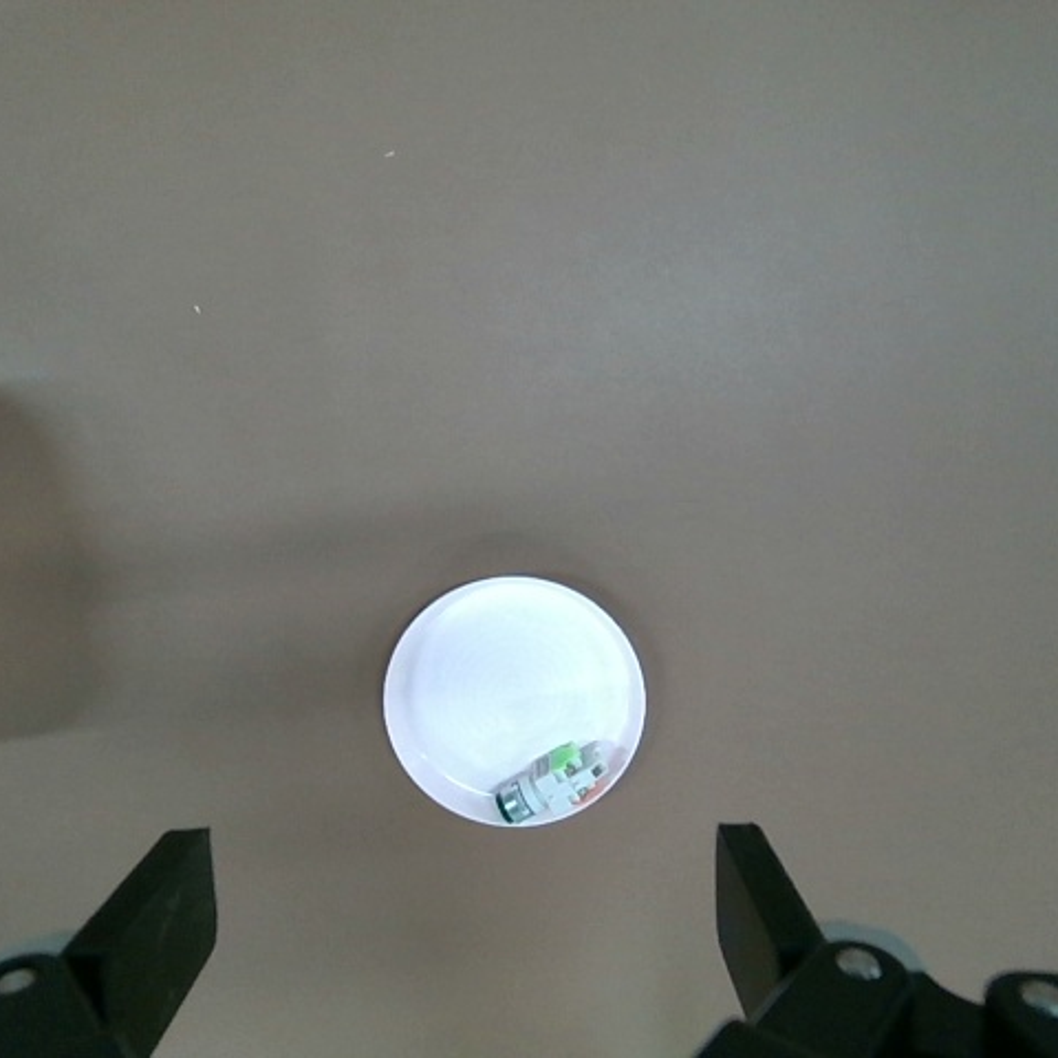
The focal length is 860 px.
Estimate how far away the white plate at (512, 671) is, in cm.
60.9
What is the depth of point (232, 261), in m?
0.576
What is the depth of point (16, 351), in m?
0.588
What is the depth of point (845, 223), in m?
0.563
